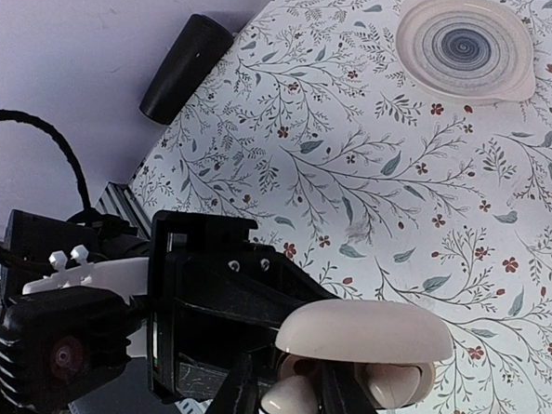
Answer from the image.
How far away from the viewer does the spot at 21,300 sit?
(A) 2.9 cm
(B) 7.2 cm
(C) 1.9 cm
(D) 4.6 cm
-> B
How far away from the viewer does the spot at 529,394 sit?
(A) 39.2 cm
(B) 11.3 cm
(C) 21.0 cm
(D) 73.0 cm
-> C
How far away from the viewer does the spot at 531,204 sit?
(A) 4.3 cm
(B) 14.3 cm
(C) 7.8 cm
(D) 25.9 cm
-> D
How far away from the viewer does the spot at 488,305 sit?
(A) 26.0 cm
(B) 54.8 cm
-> A
